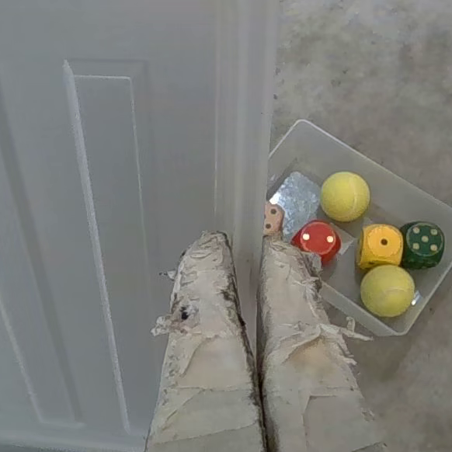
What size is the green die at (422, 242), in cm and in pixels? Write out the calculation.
Physical size ~ 5.9 cm
Endpoints: (422, 268), (423, 221)
Size in the image = sqrt((423 - 422)**2 + (268 - 221)**2) = 47 px
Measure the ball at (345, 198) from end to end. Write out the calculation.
Physical size ~ 6.5 cm
Endpoints: (345, 172), (345, 221)
Size in the image = 221 - 172 = 49 px
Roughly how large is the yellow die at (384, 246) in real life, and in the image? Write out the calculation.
Physical size ~ 5.3 cm
Endpoints: (359, 246), (402, 246)
Size in the image = 402 - 359 = 43 px
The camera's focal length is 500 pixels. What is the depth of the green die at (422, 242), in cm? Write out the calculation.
Distance = focal length * physical size / size in the image = 500 * 5.9 / 47 = 62.8 cm
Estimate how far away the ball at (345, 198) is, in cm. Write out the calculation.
Distance = focal length * physical size / size in the image = 500 * 6.5 / 49 = 66.3 cm
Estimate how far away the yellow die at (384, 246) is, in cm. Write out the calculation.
Distance = focal length * physical size / size in the image = 500 * 5.3 / 43 = 61.6 cm
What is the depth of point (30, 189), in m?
0.141
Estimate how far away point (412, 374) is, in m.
0.637
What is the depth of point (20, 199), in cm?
14.3
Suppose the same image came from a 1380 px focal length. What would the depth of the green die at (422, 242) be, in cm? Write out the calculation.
Distance = focal length * physical size / size in the image = 1380 * 5.9 / 47 = 173.2 cm
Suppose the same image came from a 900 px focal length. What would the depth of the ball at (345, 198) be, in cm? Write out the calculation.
Distance = focal length * physical size / size in the image = 900 * 6.5 / 49 = 119.4 cm
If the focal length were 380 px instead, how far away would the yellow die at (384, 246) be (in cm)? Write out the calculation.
Distance = focal length * physical size / size in the image = 380 * 5.3 / 43 = 46.8 cm
